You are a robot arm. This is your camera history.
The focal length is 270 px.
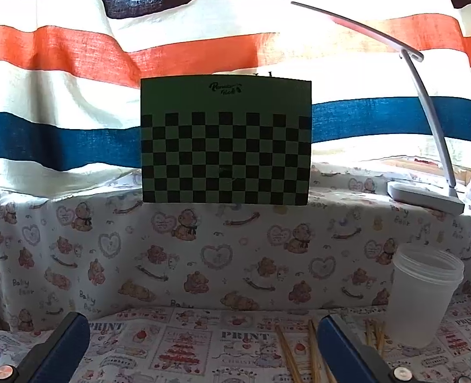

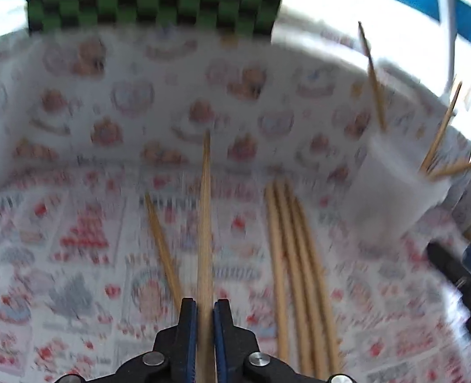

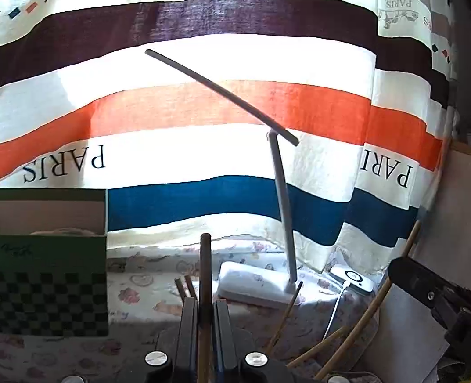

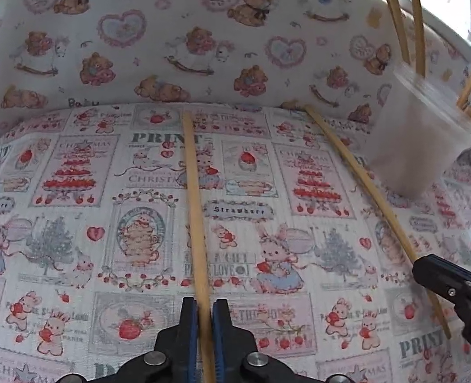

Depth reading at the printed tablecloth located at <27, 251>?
I'd say 0.121 metres.

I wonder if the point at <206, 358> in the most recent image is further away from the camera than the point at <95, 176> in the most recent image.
nope

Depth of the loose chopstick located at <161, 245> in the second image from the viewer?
Estimated at 0.195 metres.

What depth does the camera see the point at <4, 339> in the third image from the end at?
Roughly 0.106 metres.

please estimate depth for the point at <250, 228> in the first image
That's 0.302 metres.

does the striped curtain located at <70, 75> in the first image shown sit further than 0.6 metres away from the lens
nope

